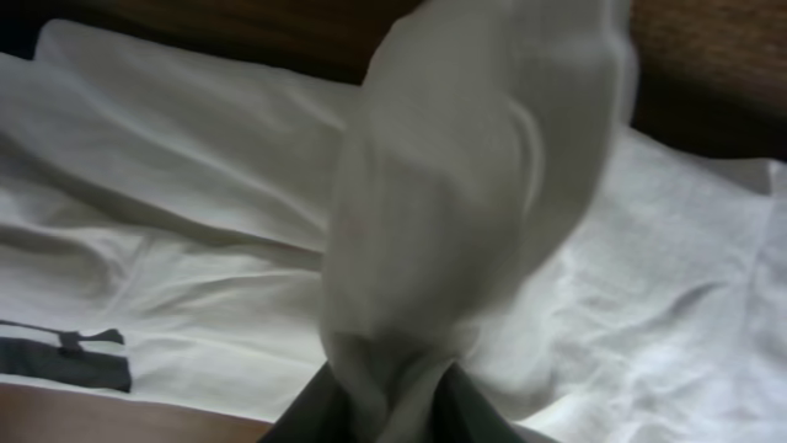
How far is the white cloth @ (x=630, y=351) from my fingertips? No need to be exact.
approx. 11 centimeters

